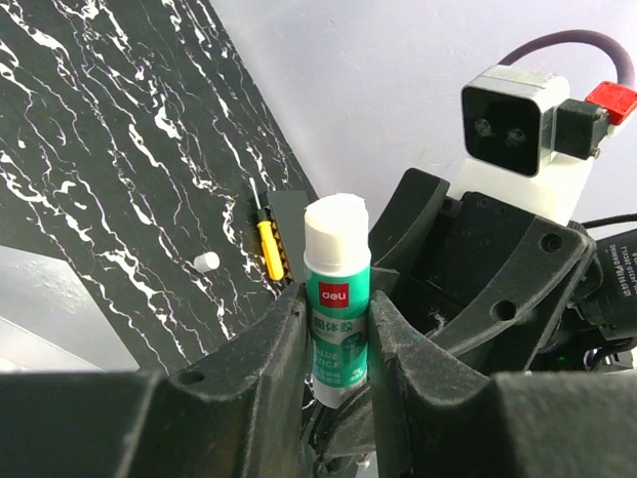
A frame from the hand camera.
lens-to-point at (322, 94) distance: 746mm.
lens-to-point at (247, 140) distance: 673mm.
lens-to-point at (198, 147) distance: 582mm.
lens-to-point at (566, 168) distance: 191mm.
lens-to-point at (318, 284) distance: 125mm.
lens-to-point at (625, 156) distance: 624mm.
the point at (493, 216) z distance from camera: 196mm.
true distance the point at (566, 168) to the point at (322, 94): 602mm.
